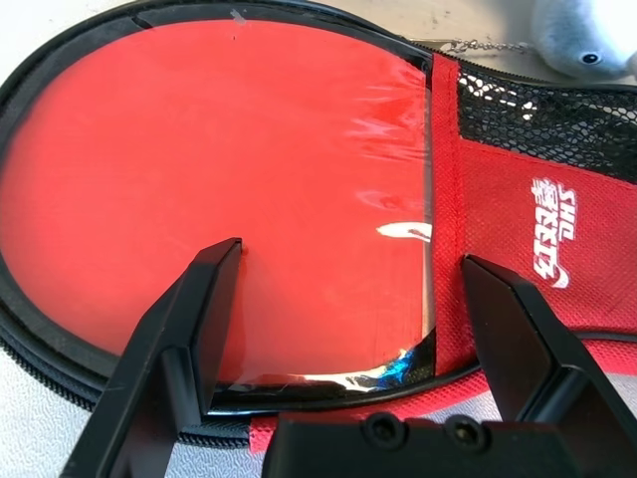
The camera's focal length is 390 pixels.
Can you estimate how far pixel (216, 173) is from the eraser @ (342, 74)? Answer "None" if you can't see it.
None

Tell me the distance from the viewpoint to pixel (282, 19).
16.1 cm

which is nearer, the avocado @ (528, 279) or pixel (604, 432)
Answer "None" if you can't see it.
None

